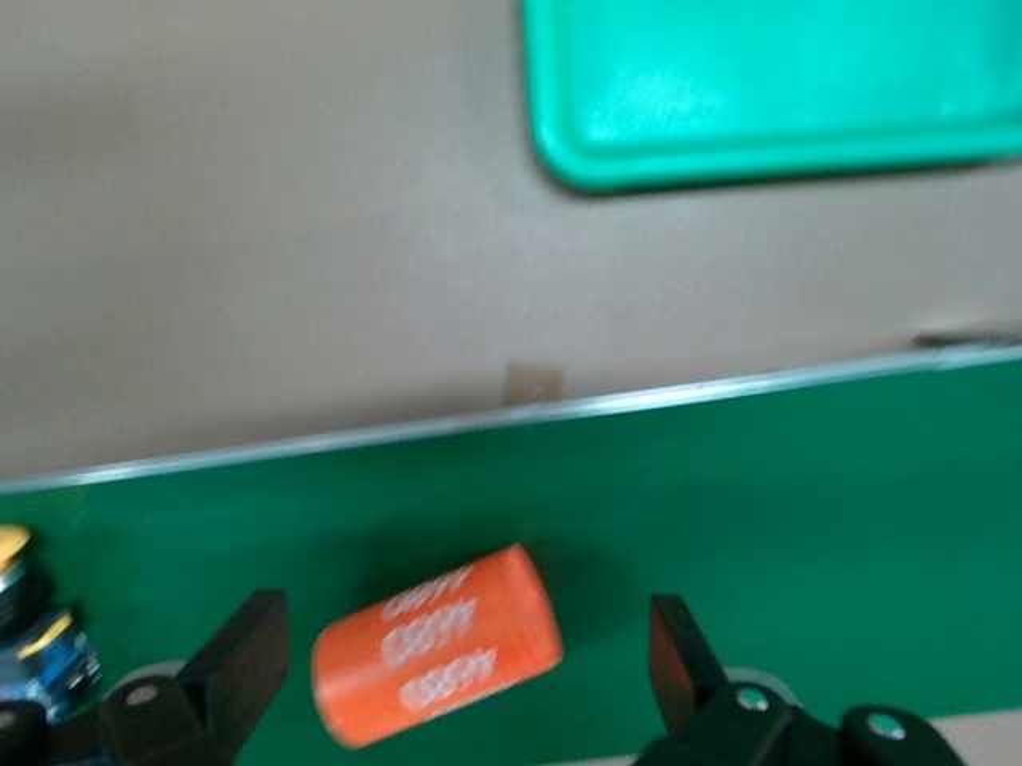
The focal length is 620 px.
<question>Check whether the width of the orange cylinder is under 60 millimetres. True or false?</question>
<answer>True</answer>
